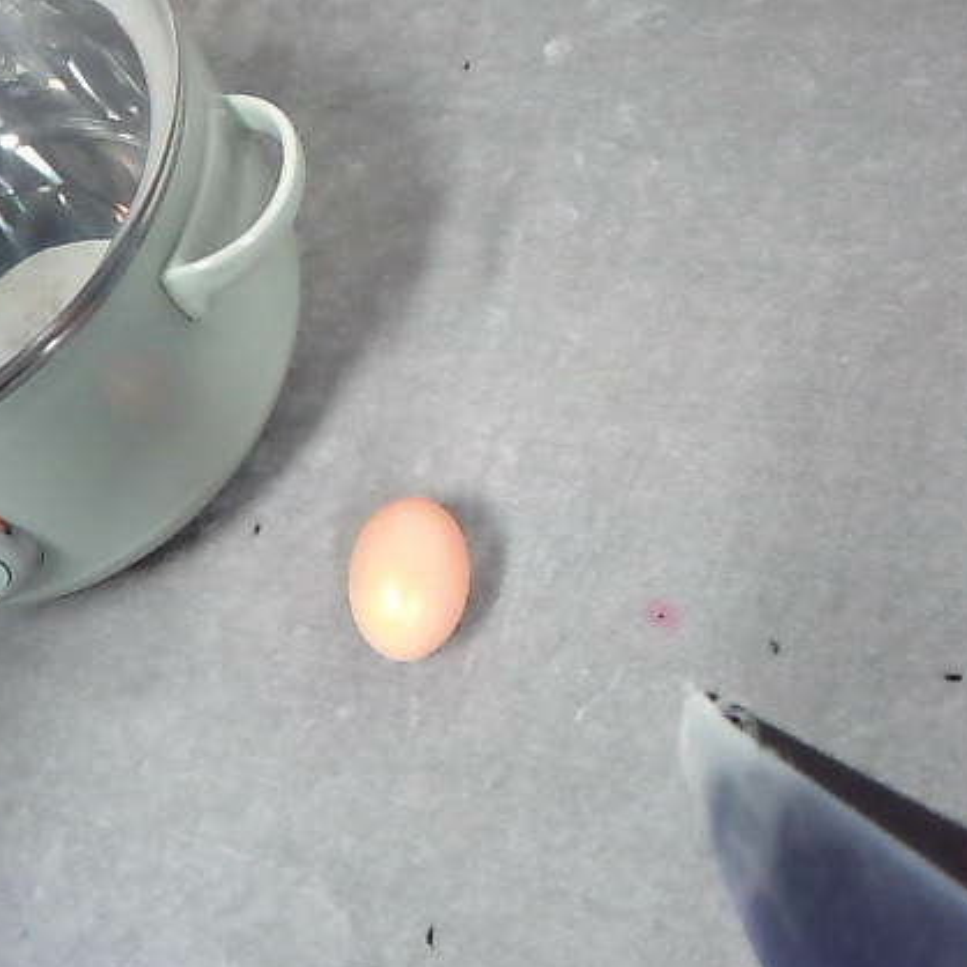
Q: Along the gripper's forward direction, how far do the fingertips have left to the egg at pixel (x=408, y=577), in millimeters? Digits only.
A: 206
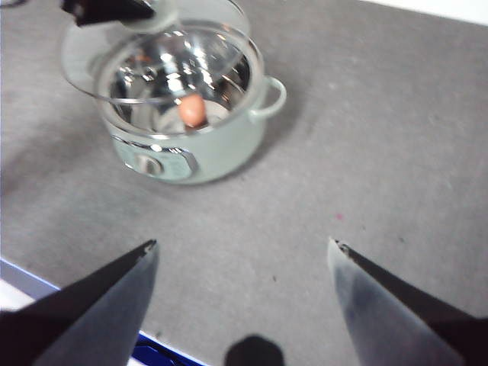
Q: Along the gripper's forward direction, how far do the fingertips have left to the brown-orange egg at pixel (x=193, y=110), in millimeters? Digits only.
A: 402
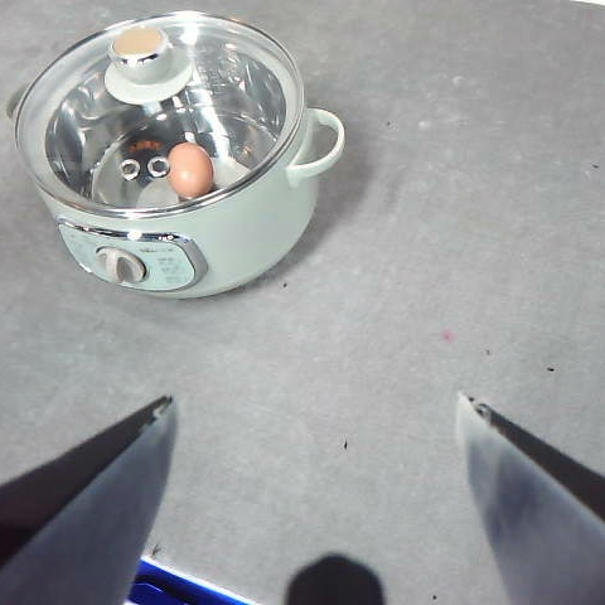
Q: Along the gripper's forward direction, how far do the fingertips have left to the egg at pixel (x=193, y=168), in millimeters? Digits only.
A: 400
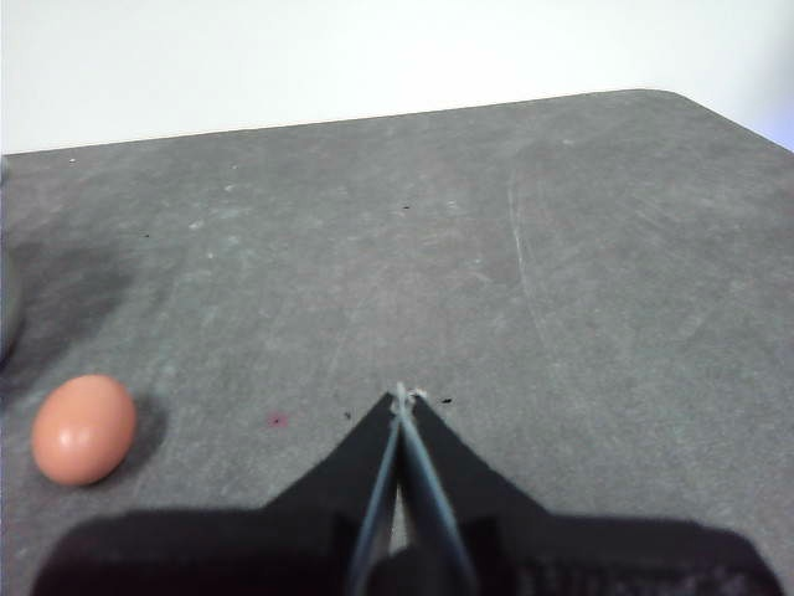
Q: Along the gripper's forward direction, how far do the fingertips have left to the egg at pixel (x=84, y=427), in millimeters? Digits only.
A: 98
